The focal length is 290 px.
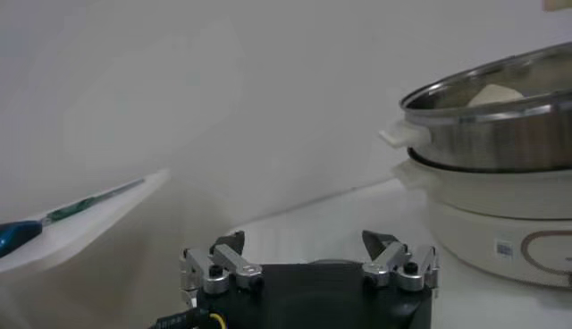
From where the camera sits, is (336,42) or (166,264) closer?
(336,42)

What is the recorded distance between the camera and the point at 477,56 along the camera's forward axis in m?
0.646

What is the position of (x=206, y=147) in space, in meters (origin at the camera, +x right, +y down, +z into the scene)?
(-0.196, -0.048, 0.695)

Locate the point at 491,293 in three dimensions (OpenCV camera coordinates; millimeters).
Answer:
(232, 145, 333)

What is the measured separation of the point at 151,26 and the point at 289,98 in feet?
1.075

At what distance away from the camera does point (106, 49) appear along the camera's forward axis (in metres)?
0.625

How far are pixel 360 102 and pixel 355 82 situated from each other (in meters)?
0.046

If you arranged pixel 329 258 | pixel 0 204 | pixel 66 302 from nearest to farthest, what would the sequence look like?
pixel 329 258
pixel 0 204
pixel 66 302

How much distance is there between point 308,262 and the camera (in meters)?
0.507

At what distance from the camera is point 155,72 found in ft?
2.107

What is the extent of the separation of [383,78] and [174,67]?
1.525 ft

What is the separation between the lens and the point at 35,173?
70.3cm

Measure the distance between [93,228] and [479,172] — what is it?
46.9 cm

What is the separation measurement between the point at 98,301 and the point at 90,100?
576mm

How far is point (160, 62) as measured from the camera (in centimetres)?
63.6

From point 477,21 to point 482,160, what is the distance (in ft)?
1.614

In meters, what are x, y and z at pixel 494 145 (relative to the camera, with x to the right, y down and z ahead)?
(0.201, -0.021, 0.284)

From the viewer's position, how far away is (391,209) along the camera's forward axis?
0.581 m

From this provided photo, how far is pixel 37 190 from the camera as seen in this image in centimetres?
71.7

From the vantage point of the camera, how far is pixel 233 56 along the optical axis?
63.8 centimetres

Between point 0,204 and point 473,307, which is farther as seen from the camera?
point 0,204

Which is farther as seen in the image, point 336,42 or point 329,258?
point 336,42

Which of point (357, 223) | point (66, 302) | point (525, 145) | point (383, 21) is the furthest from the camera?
point (66, 302)
